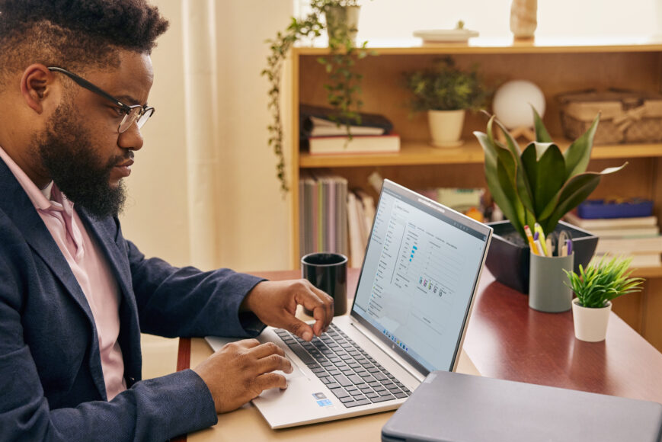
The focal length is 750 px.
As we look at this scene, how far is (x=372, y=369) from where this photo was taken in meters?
1.19

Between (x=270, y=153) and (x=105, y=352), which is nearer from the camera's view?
(x=105, y=352)

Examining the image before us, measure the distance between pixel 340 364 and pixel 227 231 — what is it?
1.68 meters

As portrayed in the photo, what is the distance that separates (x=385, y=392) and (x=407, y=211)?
1.01 ft

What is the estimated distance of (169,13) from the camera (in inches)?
99.7

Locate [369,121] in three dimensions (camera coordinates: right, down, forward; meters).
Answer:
(0.13, -0.35, 2.60)

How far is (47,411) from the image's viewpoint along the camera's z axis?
0.94 metres

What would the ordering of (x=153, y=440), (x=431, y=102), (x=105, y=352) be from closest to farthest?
1. (x=153, y=440)
2. (x=105, y=352)
3. (x=431, y=102)

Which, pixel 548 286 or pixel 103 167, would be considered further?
pixel 548 286

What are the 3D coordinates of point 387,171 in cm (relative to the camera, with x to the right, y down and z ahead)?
(22, -19, 286)

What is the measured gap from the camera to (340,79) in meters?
2.70

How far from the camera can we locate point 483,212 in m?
2.76

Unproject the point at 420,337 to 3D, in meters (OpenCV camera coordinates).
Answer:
(0.14, 0.18, 1.15)

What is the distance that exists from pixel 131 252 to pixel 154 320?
0.17 meters

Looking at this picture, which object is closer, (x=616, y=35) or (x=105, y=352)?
(x=105, y=352)

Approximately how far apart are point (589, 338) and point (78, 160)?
0.93 metres

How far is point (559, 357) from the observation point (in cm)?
129

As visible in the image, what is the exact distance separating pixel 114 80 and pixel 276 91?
58.7 inches

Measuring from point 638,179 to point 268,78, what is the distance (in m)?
1.51

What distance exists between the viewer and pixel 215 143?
8.85 feet

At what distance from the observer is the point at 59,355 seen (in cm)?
106

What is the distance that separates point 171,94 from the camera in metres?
2.61

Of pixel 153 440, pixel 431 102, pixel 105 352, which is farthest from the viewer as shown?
pixel 431 102
